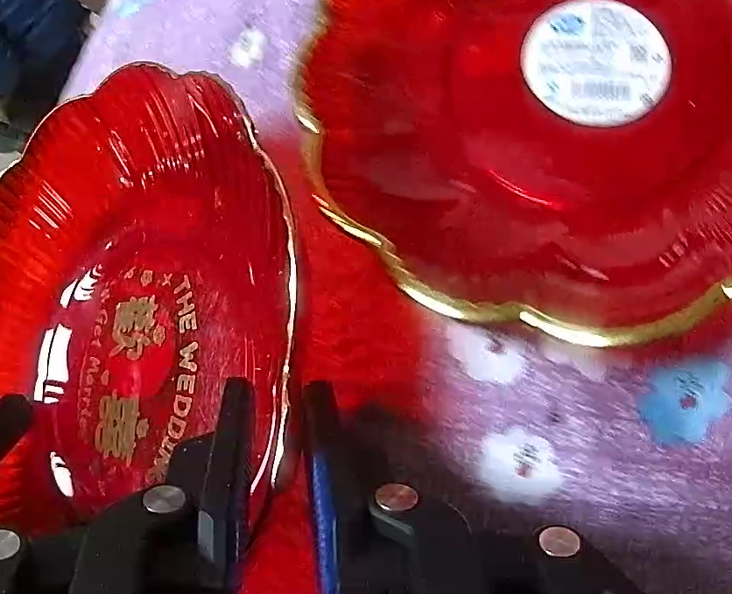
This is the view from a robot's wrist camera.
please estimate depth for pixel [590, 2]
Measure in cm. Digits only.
13.4
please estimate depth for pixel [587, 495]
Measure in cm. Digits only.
11.2
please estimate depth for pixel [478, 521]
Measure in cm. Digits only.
12.1
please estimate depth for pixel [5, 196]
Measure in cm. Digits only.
18.5
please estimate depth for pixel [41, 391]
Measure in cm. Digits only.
19.7
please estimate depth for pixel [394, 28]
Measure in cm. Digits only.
15.8
